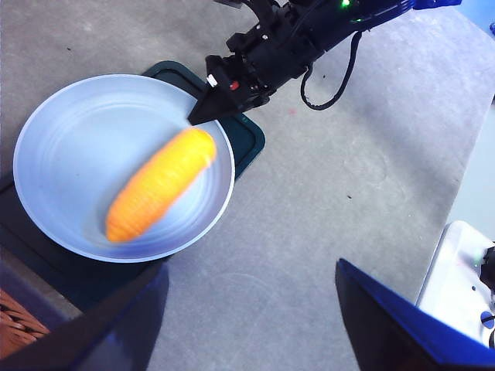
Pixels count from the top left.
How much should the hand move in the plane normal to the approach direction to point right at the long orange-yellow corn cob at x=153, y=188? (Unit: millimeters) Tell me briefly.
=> Go 93 mm left and 46 mm down.
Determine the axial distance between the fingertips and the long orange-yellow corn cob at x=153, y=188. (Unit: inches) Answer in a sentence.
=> The approach depth from the fingertips to the long orange-yellow corn cob at x=153, y=188 is about 7.8 in.
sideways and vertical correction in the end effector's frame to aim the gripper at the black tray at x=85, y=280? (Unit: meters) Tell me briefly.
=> Move the gripper 0.150 m left and 0.117 m down.
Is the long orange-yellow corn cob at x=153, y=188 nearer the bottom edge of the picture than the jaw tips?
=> No.
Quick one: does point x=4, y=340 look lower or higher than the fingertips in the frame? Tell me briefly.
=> In the frame, point x=4, y=340 appears lower than the fingertips.
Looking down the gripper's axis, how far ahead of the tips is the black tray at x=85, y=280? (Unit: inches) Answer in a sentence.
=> In the pointing direction, the distance still to close between the jaws and the black tray at x=85, y=280 is 6.3 in.
